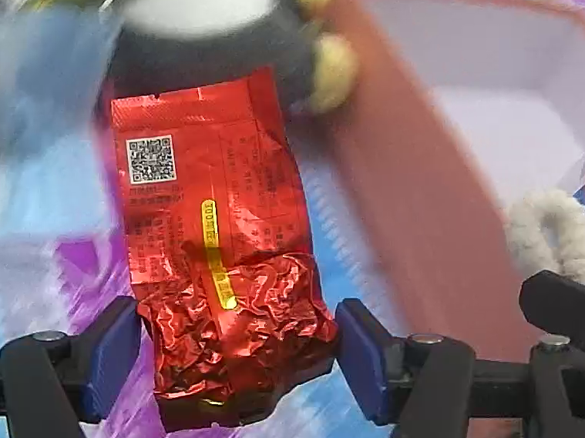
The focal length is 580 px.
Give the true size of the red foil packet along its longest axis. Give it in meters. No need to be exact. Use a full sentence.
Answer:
The actual length of the red foil packet is close to 0.10 m.
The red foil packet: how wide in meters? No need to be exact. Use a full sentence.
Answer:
The real width of the red foil packet is roughly 0.05 m.
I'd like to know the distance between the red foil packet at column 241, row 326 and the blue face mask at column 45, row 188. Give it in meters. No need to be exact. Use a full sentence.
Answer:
The blue face mask at column 45, row 188 lies at a distance from the red foil packet at column 241, row 326 of about 0.26 m.
